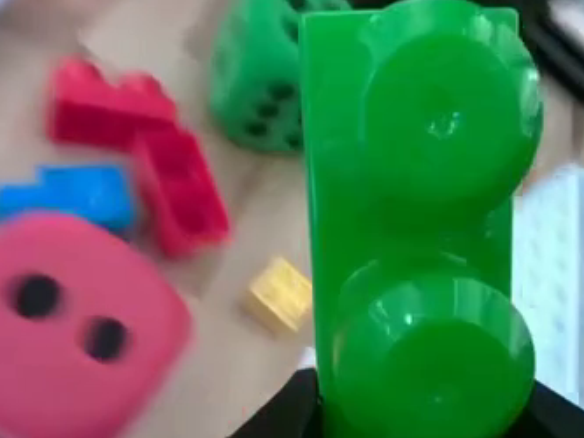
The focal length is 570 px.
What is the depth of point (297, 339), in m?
0.34
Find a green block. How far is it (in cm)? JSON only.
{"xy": [421, 95], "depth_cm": 6.9}
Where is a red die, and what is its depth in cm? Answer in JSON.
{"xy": [35, 349], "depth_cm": 19.1}
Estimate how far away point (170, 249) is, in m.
0.29
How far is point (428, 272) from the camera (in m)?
0.08
